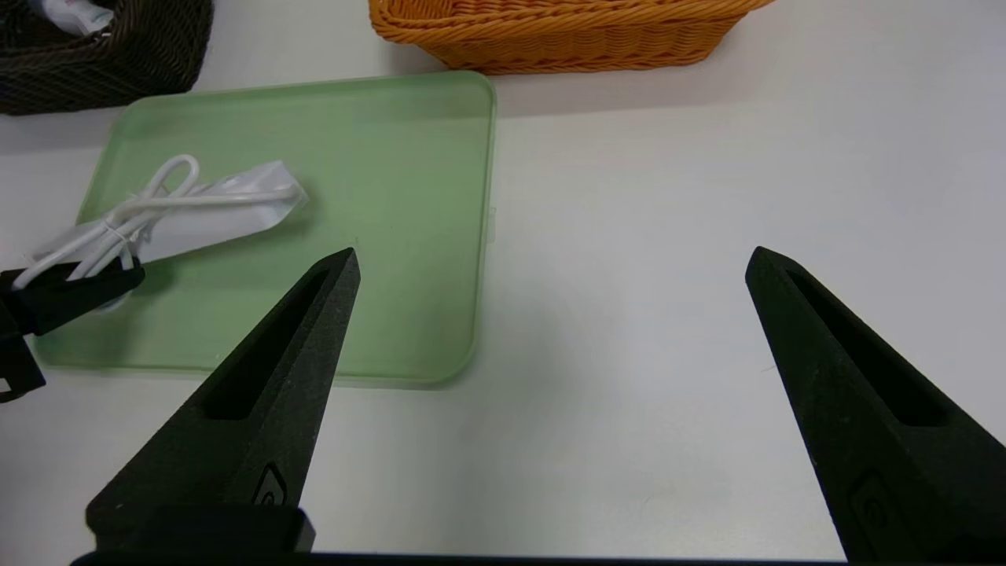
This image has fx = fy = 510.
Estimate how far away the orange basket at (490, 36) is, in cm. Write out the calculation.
Physical size ≈ 25.1 cm
Edge pixels: (382, 36), (722, 36)
Size in pixels = 722 − 382 = 340 px
Distance = focal length × physical size ÷ size in pixels = 510 × 25.1 ÷ 340 = 37.6 cm
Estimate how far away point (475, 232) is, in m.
0.394
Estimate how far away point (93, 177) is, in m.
0.472
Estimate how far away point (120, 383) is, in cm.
40.4
